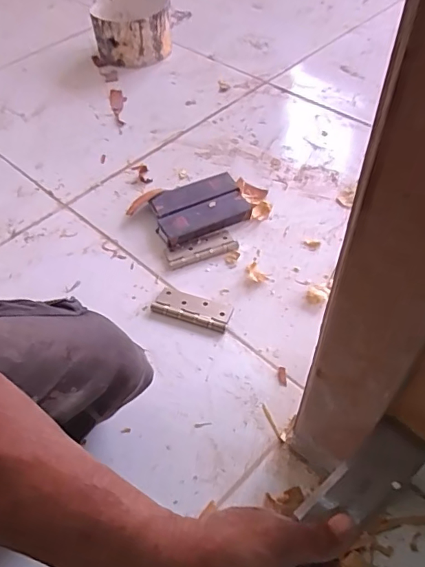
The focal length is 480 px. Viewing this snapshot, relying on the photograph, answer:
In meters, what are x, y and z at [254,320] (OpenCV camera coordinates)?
(0.054, 0.049, 0.625)

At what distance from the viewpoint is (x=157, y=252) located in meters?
0.71

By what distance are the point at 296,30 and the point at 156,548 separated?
1228 mm

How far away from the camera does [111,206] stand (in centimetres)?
78.9

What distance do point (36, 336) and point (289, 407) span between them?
28.8cm

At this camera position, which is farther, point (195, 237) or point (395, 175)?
point (195, 237)

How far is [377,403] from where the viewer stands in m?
0.35

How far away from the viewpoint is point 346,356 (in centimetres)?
34.3

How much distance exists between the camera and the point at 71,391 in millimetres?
420

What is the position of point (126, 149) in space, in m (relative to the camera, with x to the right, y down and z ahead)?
(-0.160, -0.244, 0.888)

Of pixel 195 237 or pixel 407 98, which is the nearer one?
pixel 407 98

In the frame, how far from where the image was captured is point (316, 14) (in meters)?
1.26

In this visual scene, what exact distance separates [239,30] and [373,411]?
111.5 centimetres

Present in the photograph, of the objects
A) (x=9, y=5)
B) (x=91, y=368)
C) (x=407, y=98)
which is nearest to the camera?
(x=407, y=98)

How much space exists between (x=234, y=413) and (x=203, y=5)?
47.53 inches

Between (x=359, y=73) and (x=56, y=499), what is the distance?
3.366ft

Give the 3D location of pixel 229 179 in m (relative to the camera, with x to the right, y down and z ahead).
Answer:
(0.026, -0.166, 0.780)

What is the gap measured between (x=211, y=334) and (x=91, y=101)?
2.123ft

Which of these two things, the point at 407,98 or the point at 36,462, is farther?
the point at 36,462

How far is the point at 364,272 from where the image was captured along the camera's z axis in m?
0.28

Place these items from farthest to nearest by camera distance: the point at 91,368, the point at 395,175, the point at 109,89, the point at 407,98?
the point at 109,89 → the point at 91,368 → the point at 395,175 → the point at 407,98

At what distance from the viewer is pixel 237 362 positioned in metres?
0.58

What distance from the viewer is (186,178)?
81.4cm
